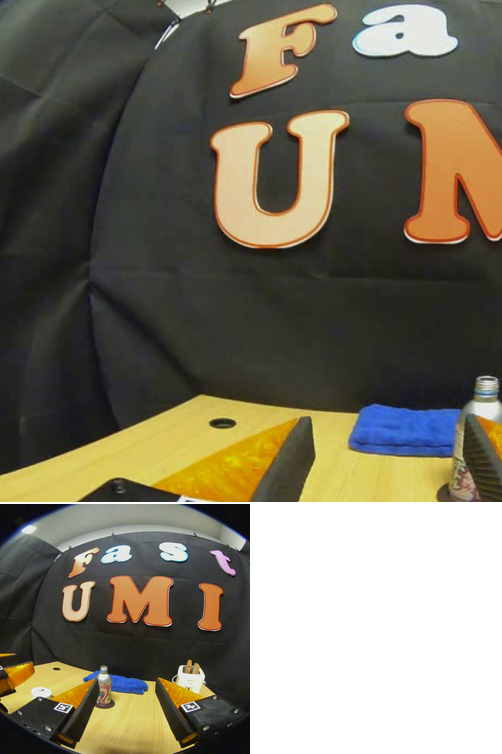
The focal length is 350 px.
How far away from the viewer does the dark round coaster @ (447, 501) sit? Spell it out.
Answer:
Two hundred seventy-seven millimetres
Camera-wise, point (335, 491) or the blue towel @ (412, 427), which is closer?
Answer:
Point (335, 491)
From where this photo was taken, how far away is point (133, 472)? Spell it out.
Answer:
Four hundred twelve millimetres
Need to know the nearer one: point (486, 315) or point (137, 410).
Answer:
Point (486, 315)
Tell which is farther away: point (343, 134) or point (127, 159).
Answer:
Point (127, 159)
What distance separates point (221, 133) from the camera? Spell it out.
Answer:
Seven hundred ninety-three millimetres
